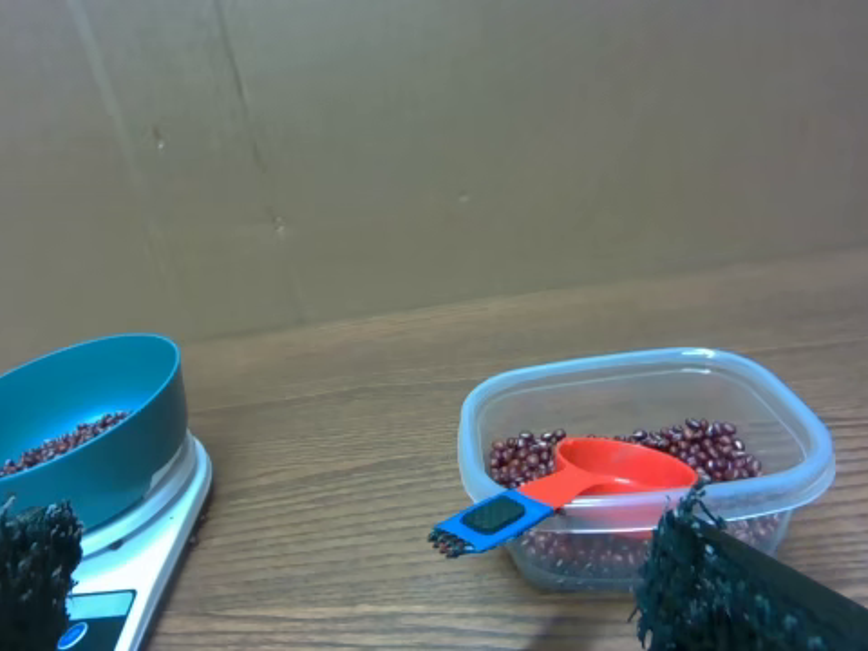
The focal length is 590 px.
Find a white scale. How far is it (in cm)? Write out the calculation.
Pixel: (132, 550)
Edge pixels: (97, 528), (176, 565)
Size in the image = √((176 - 97)² + (565 - 528)²) = 87 px
Physical size ≈ 5.2 cm
Depth = focal length · physical size / size in the image = 590 · 5.2 / 87 = 35.3 cm
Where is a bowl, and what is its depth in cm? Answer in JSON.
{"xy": [113, 373], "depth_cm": 44.5}
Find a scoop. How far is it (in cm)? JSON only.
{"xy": [603, 467], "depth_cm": 28.2}
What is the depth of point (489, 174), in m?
0.569
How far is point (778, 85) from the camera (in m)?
0.506
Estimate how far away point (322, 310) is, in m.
0.652
